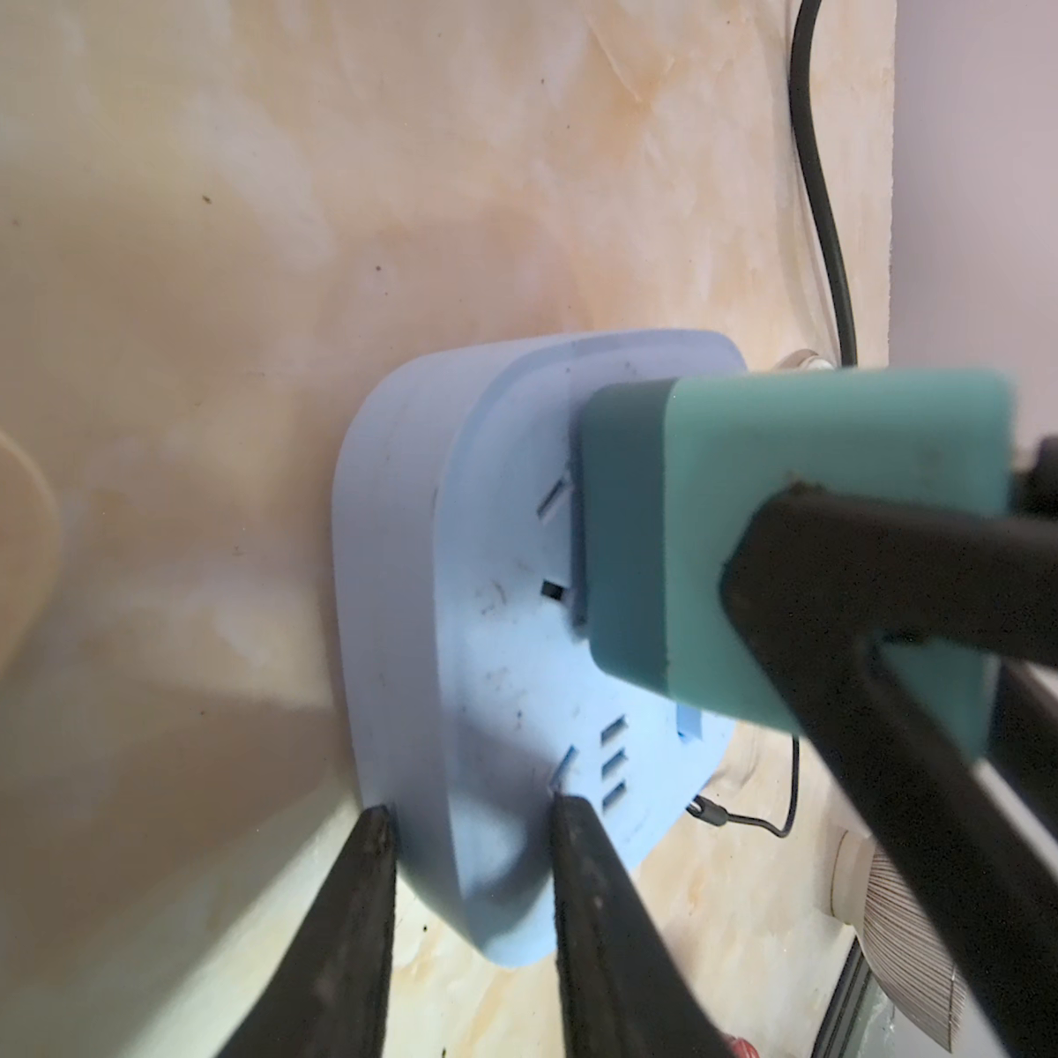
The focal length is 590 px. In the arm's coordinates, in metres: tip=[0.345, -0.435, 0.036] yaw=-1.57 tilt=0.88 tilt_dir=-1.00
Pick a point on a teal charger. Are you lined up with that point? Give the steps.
Teal charger: pixel (689, 446)
Where the gripper would land if lowered vertically: (463, 845)
Offset right in the image ≈ 0.007 m
Offset up in the image ≈ 0.059 m
Image right, in the arm's axes = (cos(yaw), sin(yaw)) = (cos(-1.57), sin(-1.57)) = (0.001, -1.000)
Image up, in the arm's axes = (-sin(yaw), cos(yaw)) = (1.000, 0.001)
Move = offset right × image right + offset up × image up = 0.007 × (0.001, -1.000) + 0.059 × (1.000, 0.001) = (0.059, -0.007) m
Goal = tip + move = (0.345, -0.435) + (0.059, -0.007) = (0.404, -0.442) m
Distance to move = √(0.059² + (-0.007)²) = 0.059 m
Lined up (within 0.02 m)? 0.059 ≥ 0.02, so no
